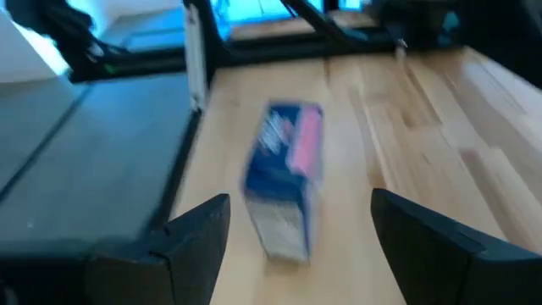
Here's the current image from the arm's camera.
What would you say the width of the blue box at pixel (284, 177) is? I need it in m. Use a full sentence.
Width-wise, the blue box at pixel (284, 177) comes in at 0.039 m.
Could you estimate how far the blue box at pixel (284, 177) is from the camera? I need it in m. Use a full sentence.
Measured from the camera, the blue box at pixel (284, 177) is 0.159 m away.
